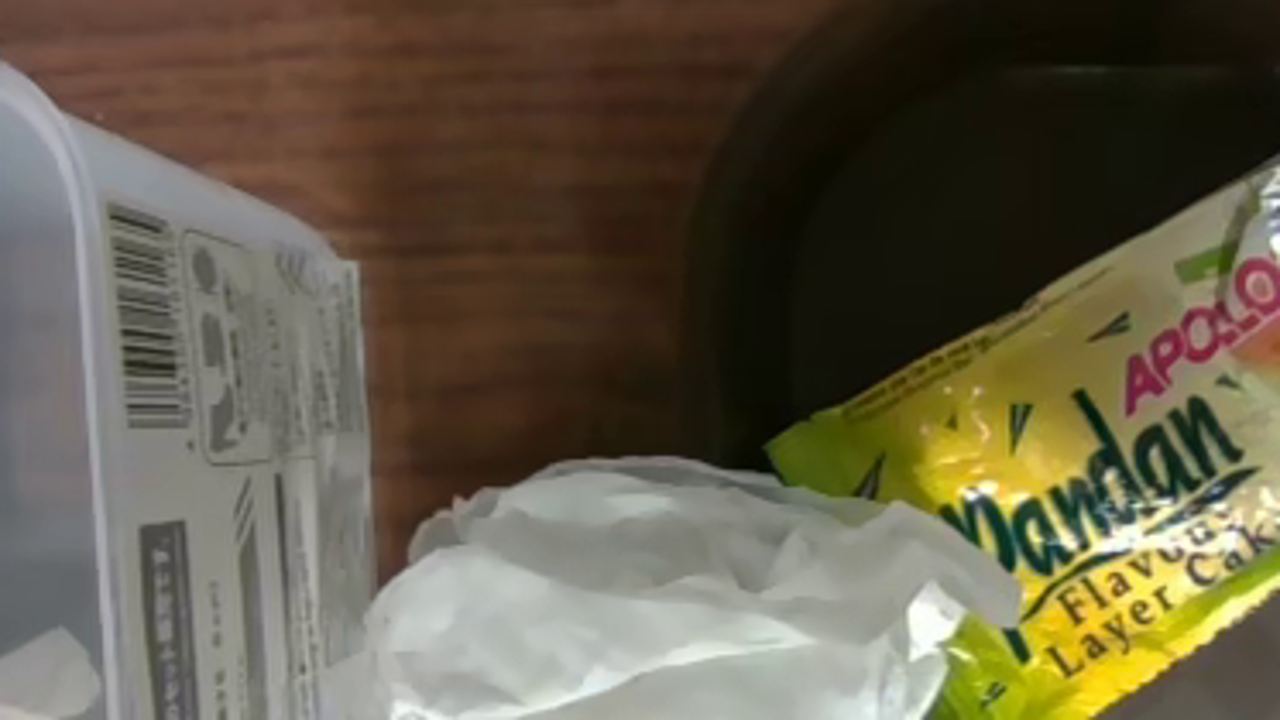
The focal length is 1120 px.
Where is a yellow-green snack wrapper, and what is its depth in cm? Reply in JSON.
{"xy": [1103, 433], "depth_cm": 14.3}
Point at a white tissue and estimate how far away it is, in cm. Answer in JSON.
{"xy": [660, 625], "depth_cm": 11.7}
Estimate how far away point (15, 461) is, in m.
0.175
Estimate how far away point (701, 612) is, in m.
0.117
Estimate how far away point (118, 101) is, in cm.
17.6
